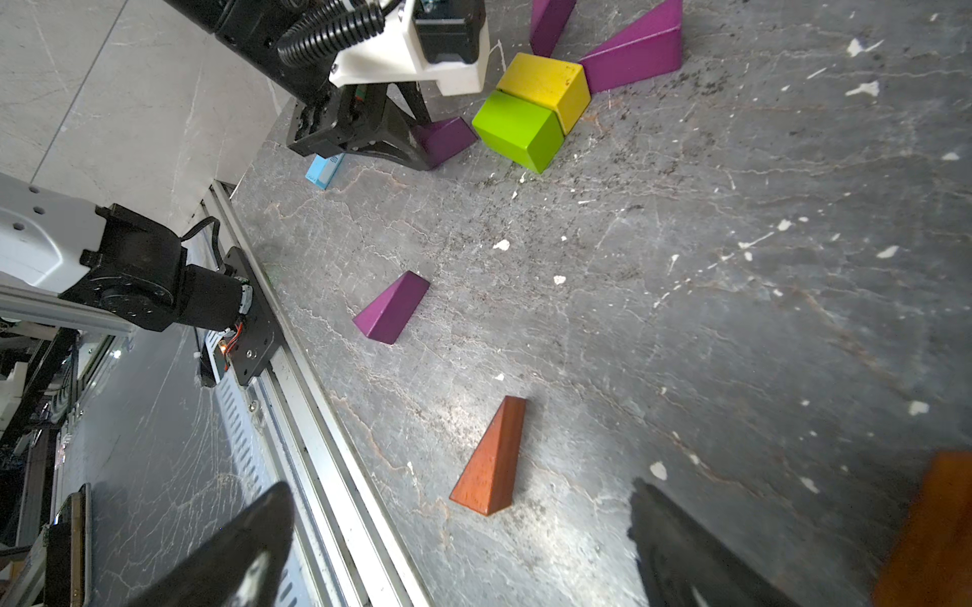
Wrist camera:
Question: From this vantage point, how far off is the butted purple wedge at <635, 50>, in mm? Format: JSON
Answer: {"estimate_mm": 213}

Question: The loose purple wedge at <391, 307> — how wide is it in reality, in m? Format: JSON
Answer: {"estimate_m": 0.031}

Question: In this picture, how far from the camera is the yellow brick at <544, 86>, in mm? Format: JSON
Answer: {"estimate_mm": 234}

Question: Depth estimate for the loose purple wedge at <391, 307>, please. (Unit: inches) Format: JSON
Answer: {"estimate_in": 10.2}

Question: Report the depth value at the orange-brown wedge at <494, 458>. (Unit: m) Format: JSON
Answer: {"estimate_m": 0.184}

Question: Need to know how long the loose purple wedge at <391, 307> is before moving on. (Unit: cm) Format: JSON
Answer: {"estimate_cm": 6.1}

